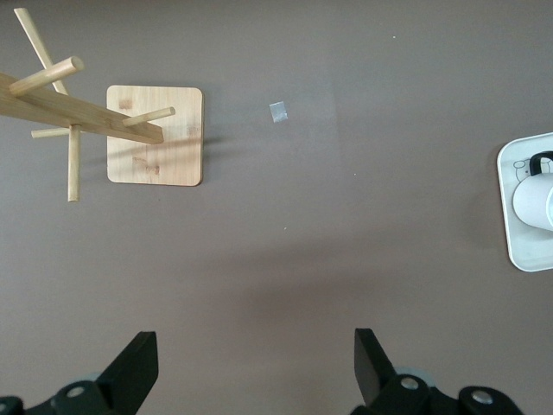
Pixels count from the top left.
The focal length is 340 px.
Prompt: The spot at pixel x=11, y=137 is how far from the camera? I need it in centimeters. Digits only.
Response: 57.7

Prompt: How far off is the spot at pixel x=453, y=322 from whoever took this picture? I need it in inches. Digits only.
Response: 22.4

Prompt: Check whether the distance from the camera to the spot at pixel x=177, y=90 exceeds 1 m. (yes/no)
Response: no

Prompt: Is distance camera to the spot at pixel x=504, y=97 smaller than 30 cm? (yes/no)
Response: no

